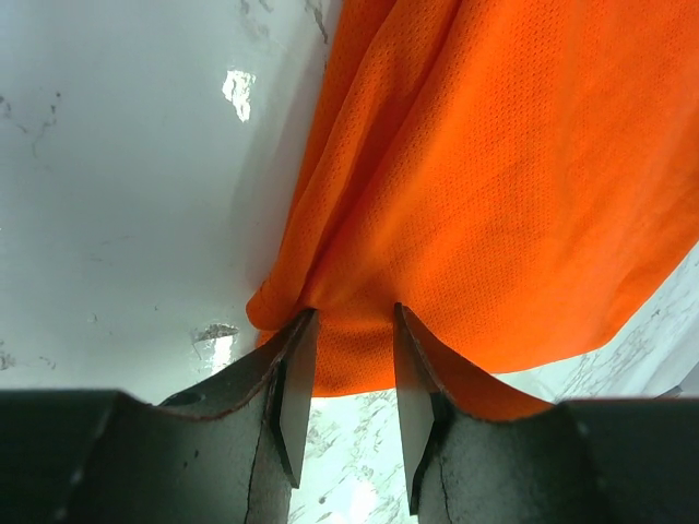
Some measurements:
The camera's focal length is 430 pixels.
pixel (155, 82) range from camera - 9.2 centimetres
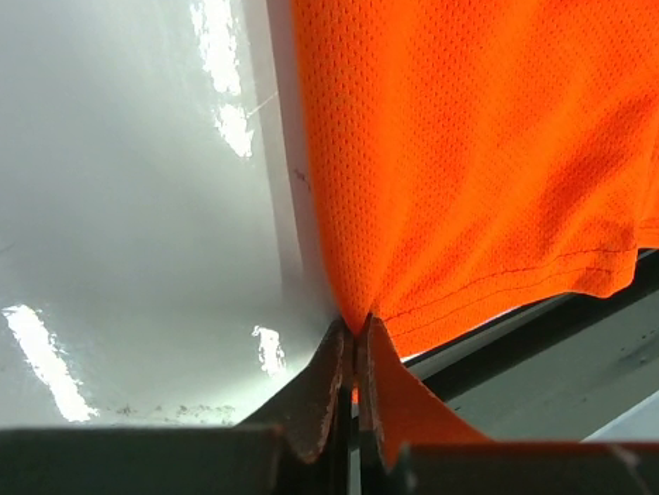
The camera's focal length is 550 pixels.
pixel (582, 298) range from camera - 22.9 centimetres
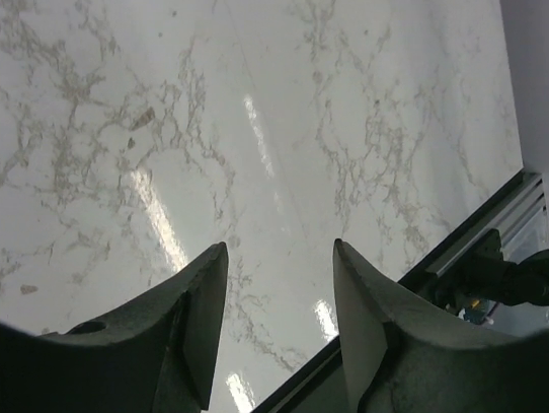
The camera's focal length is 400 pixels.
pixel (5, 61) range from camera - 26.3 centimetres
